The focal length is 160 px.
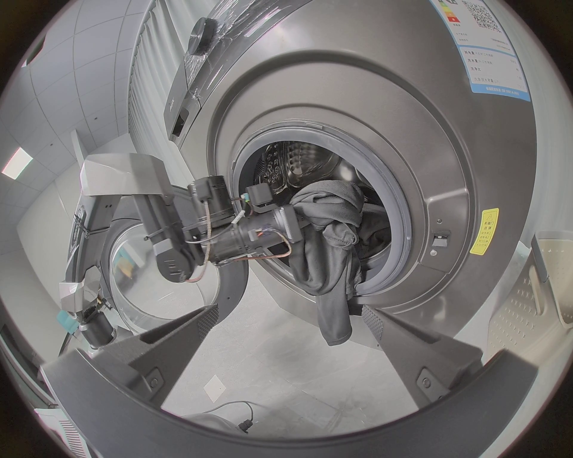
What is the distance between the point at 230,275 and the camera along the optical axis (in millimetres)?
389

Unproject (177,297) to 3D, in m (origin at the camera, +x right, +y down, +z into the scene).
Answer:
(-0.899, 0.569, 1.055)

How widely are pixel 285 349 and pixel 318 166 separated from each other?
66.7cm

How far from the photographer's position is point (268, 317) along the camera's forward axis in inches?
25.85

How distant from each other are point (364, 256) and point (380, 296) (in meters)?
0.10

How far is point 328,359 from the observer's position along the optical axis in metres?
0.42

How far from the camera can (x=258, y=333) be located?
1.958 feet

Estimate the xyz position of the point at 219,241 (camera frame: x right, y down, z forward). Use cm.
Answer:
(-8.9, 1.7, 19.4)

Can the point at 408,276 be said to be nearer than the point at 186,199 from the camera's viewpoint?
Yes

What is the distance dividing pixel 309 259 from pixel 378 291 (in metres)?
0.14

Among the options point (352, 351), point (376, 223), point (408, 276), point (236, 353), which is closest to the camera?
point (408, 276)

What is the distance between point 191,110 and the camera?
0.21 metres

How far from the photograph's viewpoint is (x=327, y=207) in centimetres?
20.1

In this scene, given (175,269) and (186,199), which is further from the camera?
(186,199)

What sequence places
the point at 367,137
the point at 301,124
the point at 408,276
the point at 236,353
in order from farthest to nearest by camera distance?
1. the point at 236,353
2. the point at 408,276
3. the point at 301,124
4. the point at 367,137

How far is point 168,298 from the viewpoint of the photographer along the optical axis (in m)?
1.08

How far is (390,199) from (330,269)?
15.9 cm

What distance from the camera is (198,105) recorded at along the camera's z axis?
192 millimetres

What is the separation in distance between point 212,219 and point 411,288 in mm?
293

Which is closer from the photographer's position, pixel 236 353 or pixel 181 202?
pixel 181 202

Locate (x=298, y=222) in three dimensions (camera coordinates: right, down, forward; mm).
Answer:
(17, -9, 216)

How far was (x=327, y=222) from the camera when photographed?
0.696 ft

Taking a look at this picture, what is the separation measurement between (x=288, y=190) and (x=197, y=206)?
1.415 feet
